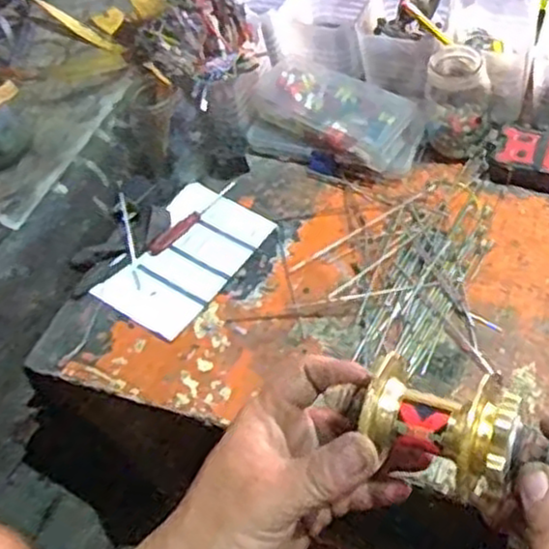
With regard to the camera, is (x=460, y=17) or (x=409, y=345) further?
(x=460, y=17)

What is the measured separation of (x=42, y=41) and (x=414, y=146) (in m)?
0.419

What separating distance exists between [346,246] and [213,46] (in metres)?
0.236

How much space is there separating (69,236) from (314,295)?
22.3cm

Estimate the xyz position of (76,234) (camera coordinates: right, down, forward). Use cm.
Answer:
(-17.1, -4.0, 68.7)

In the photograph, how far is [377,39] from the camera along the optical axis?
69.6cm

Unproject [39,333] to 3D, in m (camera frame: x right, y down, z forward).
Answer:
(-0.194, 0.045, 0.674)

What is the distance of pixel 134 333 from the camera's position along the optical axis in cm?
66.3

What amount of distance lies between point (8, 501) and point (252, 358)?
259mm

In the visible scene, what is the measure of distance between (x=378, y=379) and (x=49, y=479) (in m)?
0.461

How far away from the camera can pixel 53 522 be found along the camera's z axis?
778 mm

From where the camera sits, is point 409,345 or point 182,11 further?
point 182,11

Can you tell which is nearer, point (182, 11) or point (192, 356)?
point (192, 356)

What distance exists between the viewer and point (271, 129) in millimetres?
744

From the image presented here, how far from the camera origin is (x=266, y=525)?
39.3cm

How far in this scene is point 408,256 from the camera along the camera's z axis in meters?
0.627

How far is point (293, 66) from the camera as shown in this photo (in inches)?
28.96

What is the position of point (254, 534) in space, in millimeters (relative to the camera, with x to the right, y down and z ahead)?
(-6, 127, 394)

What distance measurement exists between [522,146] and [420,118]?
10.2cm

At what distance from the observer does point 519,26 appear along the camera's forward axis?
2.243 feet

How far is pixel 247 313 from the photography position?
643 mm
